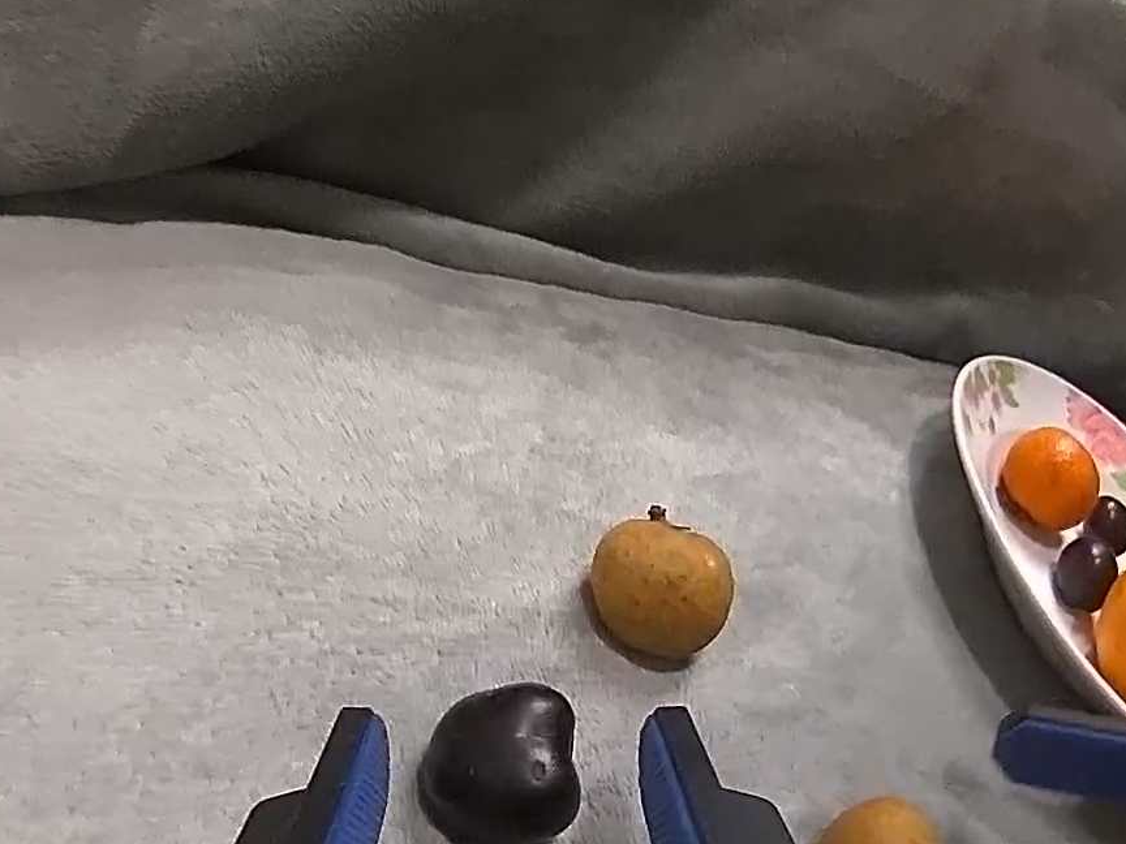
Question: Does a 0.5 inches opening suffice to grasp the brown fruit near (661, 586) across its width?
[a] No
[b] Yes
Answer: a

Question: Camera distance of the brown fruit near (661, 586)?
[a] 3 inches
[b] 6 inches
Answer: b

Question: Of the grey blanket near (8, 466) and the dark plum near (502, 784), which is a longer way from the camera?
[a] the grey blanket
[b] the dark plum
Answer: a

